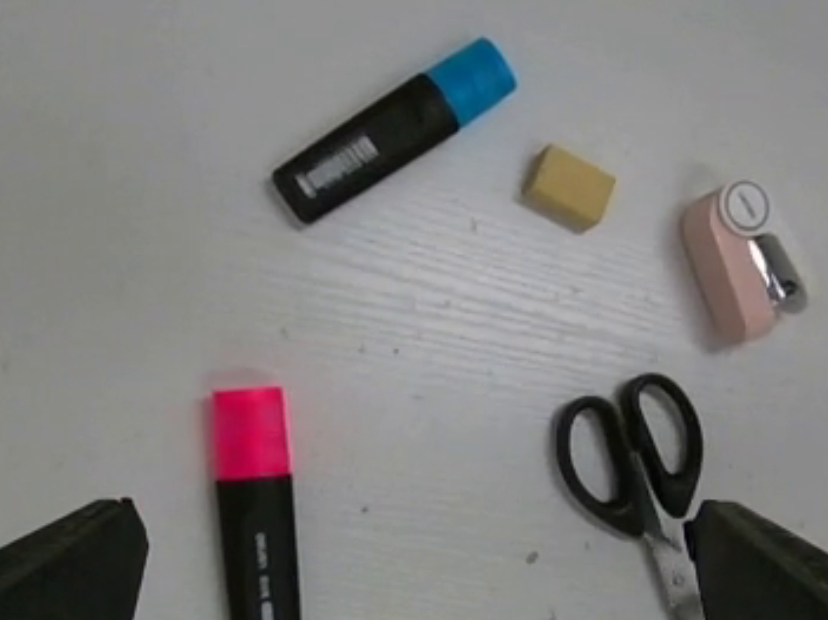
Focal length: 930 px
Turning the picture a quarter turn clockwise, is the cream eraser at (569,187) then below or above the blue-capped black marker at (428,109)?
Answer: below
Sliding the cream eraser at (569,187) away from the blue-capped black marker at (428,109)? Push it right or left, as the camera sees it?
Answer: right
